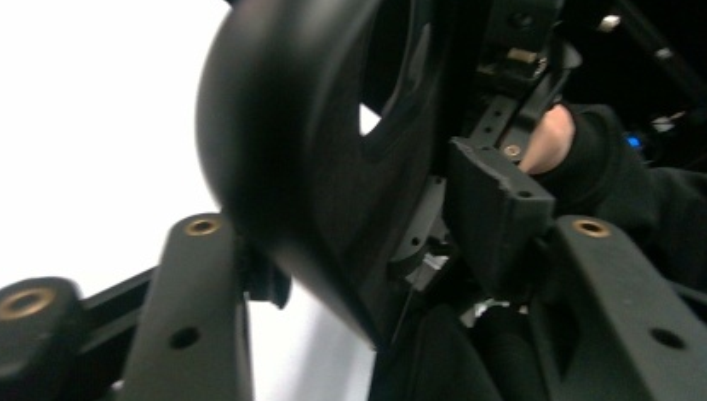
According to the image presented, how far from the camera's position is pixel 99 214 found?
218 millimetres

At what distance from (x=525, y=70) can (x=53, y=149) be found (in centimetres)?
27.0

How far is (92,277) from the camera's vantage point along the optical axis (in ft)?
0.641

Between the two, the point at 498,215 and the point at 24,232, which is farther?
the point at 24,232

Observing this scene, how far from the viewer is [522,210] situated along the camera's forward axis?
8.0cm

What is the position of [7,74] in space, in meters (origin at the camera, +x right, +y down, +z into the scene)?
(-0.226, -0.082, 0.238)

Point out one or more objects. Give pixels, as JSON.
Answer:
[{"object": "case", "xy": [314, 166]}]

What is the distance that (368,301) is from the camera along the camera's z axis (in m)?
0.109

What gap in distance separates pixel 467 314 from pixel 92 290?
1.054 feet

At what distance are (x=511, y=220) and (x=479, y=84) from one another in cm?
10.4

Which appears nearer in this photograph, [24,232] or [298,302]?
[24,232]

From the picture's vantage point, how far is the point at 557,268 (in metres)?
0.072

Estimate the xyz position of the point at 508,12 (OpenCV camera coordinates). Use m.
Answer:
(0.064, -0.077, 0.152)

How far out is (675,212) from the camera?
34.0cm

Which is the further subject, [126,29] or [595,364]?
[126,29]

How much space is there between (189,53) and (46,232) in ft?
0.768

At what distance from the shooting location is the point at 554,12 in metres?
0.145

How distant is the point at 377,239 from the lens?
4.16 inches
